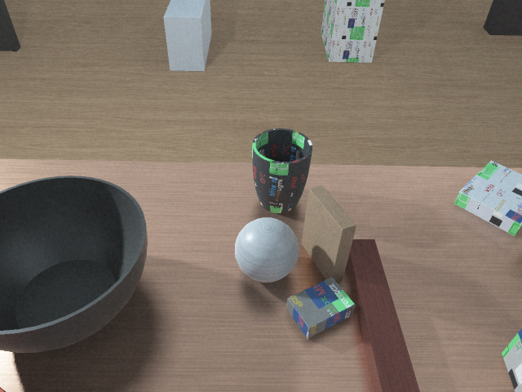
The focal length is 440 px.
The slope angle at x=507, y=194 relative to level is 0°.
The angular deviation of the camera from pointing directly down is 48°.
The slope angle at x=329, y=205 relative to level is 1°.
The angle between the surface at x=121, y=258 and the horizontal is 51°.
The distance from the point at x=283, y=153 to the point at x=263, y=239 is 15.9cm.
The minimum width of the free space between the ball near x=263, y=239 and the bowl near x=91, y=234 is 8.8cm.
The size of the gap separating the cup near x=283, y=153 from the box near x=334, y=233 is 4.3cm.
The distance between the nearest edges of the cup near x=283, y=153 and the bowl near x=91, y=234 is 14.2cm.
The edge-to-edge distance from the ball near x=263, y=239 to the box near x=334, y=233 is 2.1cm.
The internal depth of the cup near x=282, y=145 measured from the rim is 8.3cm.
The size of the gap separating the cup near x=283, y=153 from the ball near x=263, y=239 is 4.8cm.
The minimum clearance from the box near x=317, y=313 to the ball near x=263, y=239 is 2.2cm.
